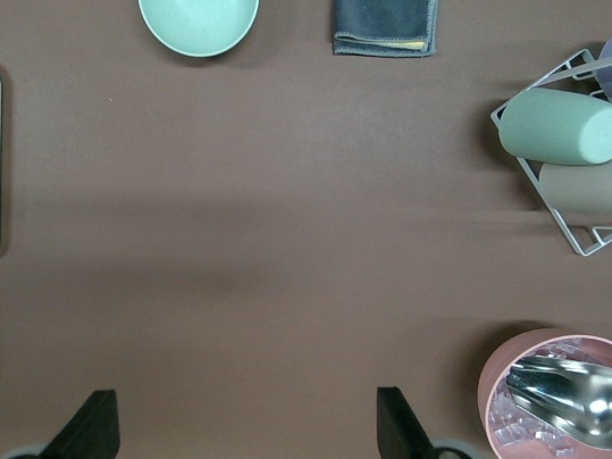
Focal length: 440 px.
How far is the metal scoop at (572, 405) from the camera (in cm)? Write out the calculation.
Physical span ≈ 9.0 cm
Edge pixels: (568, 433), (579, 361)
Span in the image = √((579 - 568)² + (433 - 361)²) = 73 px
Distance = focal length × physical span / span in the image = 440 × 9.0 / 73 = 54.2 cm
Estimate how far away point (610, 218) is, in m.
0.56
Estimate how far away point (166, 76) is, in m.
0.55
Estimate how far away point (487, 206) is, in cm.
56.8
